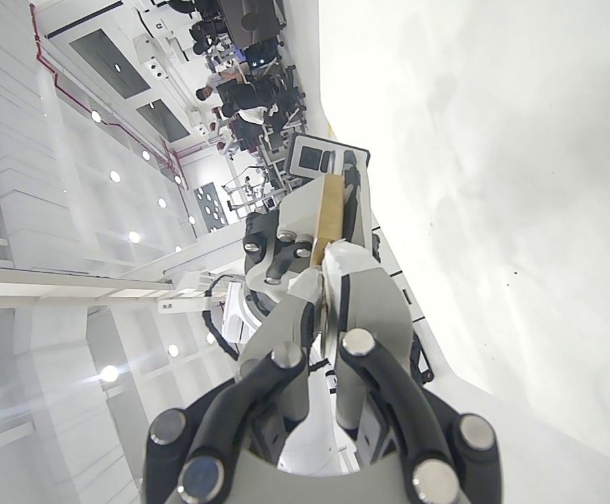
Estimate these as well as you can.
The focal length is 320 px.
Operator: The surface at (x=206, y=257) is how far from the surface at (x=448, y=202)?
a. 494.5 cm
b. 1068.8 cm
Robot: a. 494.5 cm
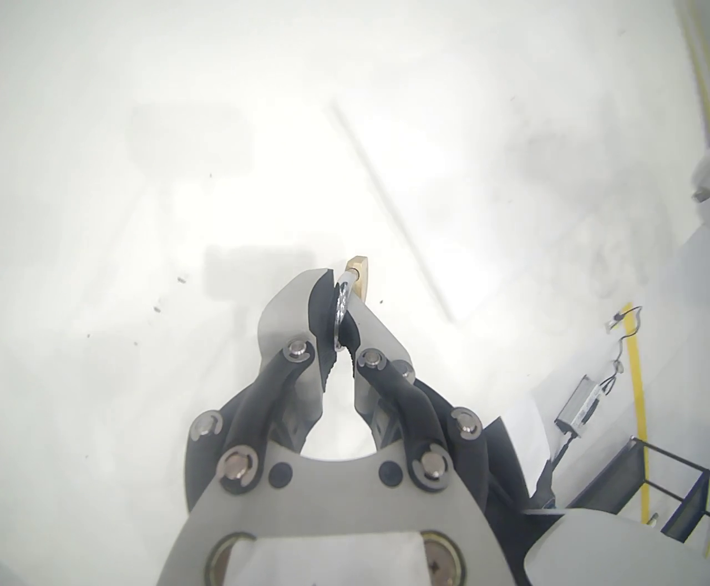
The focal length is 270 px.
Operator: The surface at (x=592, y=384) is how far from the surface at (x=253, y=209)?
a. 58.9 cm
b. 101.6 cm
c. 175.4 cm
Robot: c. 175.4 cm
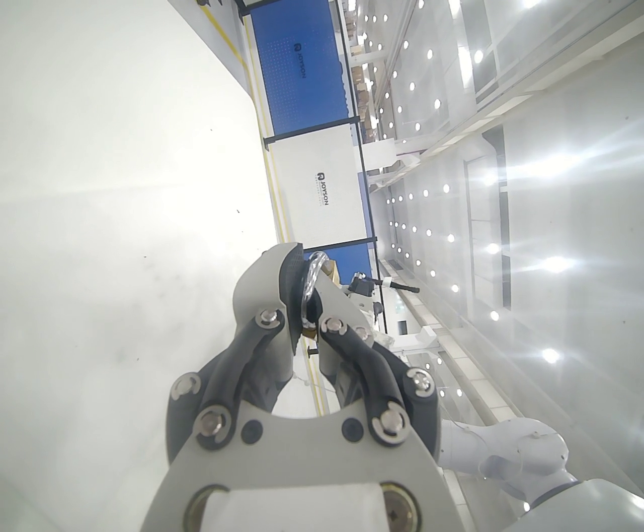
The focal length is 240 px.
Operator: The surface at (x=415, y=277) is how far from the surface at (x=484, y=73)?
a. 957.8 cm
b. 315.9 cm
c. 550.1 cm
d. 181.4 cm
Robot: c. 550.1 cm
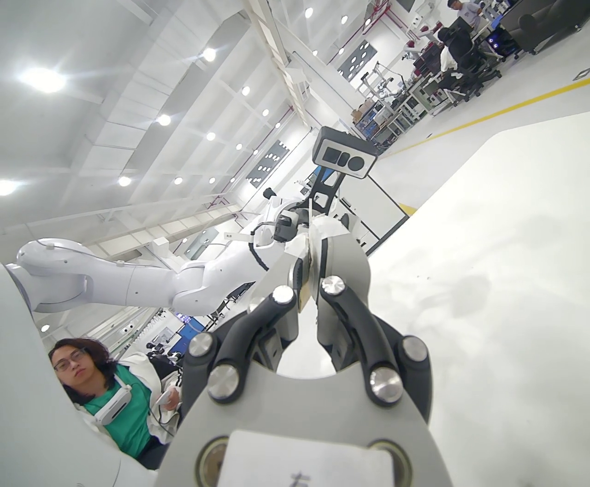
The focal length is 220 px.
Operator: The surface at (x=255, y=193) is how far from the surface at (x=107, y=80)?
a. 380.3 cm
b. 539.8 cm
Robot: a. 380.3 cm
